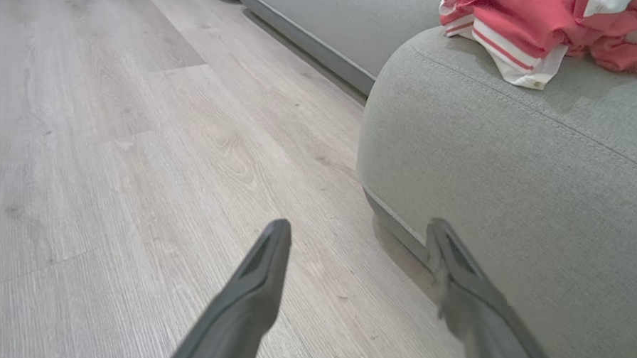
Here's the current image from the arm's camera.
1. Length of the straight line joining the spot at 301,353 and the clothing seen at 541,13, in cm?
approx. 49.0 centimetres
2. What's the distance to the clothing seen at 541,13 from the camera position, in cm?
approx. 29.0 centimetres
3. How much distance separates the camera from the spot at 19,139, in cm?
approx. 83.2 centimetres
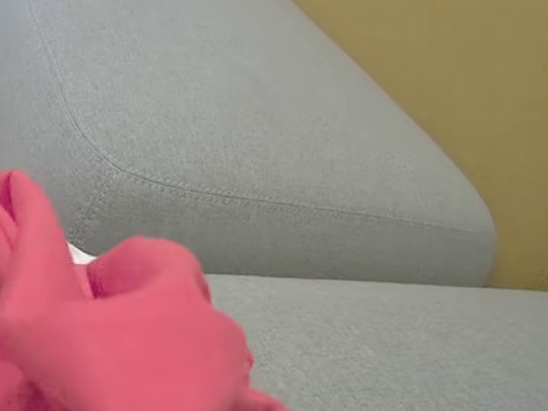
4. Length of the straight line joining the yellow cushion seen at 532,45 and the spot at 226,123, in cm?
approx. 43.1 centimetres
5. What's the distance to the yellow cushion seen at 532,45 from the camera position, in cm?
approx. 84.0 centimetres
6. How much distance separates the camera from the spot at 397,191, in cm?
approx. 70.0 centimetres
